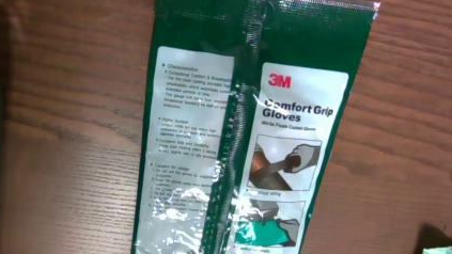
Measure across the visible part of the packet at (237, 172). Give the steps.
Physical span ≈ 13.3 cm
Edge pixels: (141, 161), (319, 183)
Apparent span = √((319 - 141)² + (183 - 161)²) = 179 px
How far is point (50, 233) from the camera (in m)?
0.282
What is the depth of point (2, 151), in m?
0.257
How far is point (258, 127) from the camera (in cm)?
23.9
